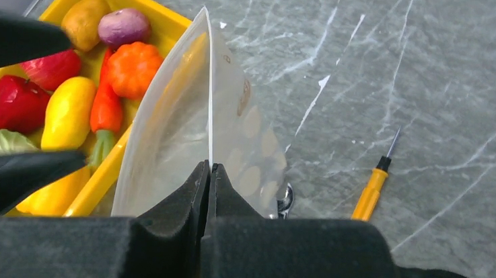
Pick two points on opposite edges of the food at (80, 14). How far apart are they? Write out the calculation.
Physical size: about 5.2 cm
Edge pixels: (72, 6), (97, 30)
Apparent size = sqrt((97 - 72)^2 + (30 - 6)^2) = 35 px
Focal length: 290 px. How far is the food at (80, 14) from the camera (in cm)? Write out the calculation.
Distance from the camera = focal length * physical size / apparent size = 290 * 5.2 / 35 = 43.1 cm
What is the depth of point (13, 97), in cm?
39.6
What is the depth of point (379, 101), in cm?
38.7
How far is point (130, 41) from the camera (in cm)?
41.2
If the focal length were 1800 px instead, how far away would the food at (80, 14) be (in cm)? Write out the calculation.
Distance from the camera = focal length * physical size / apparent size = 1800 * 5.2 / 35 = 267.4 cm
